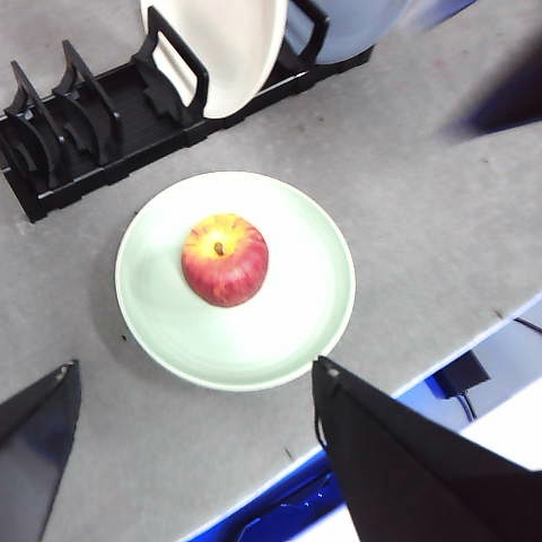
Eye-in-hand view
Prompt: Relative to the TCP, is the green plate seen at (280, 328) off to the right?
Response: Yes

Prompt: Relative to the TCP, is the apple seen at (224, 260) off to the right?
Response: Yes

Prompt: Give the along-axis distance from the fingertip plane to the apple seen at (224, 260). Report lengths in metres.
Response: 0.253 metres

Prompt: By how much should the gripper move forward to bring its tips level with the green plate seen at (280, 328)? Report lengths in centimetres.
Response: 26.9 centimetres

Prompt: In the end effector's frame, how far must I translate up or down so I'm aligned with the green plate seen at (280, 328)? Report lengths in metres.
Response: 0.122 metres down

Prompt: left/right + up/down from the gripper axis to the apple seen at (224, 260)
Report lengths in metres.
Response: 0.020 metres right, then 0.056 metres down

